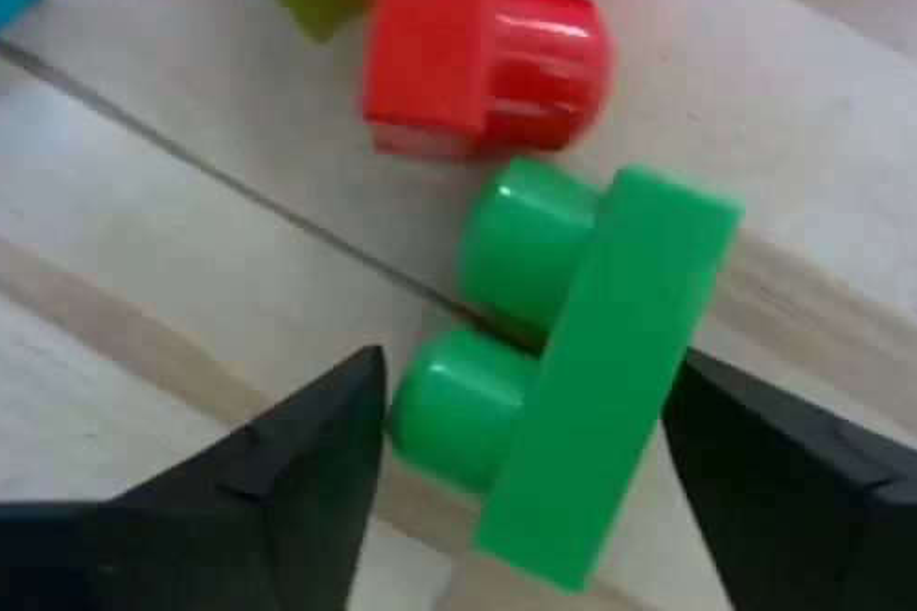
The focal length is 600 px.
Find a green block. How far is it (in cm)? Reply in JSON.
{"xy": [523, 426], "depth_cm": 8.8}
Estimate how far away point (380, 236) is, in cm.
12.2
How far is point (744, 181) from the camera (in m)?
0.119
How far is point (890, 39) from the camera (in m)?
0.117
